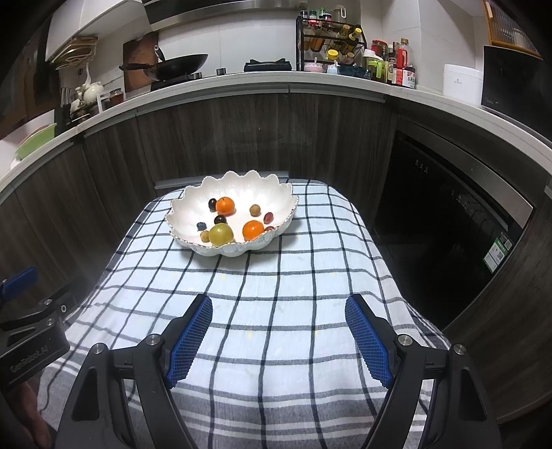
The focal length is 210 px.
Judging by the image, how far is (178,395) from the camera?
20.1 centimetres

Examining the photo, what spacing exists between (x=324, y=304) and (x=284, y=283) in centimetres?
7.6

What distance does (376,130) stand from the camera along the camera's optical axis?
680 mm

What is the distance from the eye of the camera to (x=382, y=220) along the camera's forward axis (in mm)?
849

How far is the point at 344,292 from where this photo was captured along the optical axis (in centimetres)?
33.0

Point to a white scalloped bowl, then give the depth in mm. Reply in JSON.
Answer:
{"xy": [276, 197], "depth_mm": 504}

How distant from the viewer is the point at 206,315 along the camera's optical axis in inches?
4.12

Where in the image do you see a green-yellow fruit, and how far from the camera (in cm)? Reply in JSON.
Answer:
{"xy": [221, 235], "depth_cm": 38.8}

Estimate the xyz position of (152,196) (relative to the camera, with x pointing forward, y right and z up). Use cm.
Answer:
(84.1, -57.6, 19.1)

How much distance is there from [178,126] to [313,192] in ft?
1.829

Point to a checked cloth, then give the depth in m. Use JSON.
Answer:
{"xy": [286, 286], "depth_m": 0.349}

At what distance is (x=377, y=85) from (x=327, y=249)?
617mm

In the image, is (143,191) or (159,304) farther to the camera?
(143,191)

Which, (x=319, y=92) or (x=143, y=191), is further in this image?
(x=143, y=191)

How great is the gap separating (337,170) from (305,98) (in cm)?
31.2

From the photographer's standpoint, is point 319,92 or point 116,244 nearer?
point 319,92

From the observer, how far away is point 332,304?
31.6 cm

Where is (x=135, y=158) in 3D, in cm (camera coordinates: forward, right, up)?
(70.8, -60.7, 33.7)

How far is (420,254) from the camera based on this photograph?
0.591 m

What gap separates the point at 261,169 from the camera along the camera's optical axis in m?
0.796
